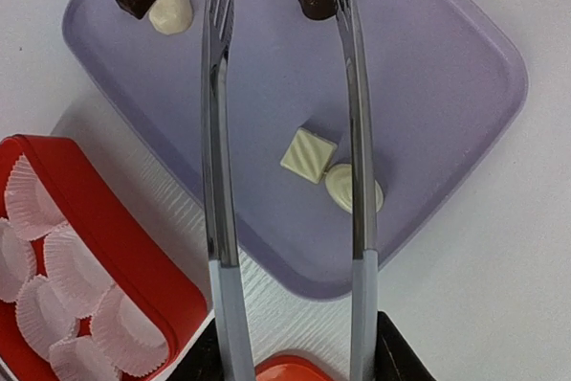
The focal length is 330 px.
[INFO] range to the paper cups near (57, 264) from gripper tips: 0.216 m
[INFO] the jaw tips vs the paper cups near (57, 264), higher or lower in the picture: lower
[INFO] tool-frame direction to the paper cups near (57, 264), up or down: down
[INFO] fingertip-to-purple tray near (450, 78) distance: 0.178 m
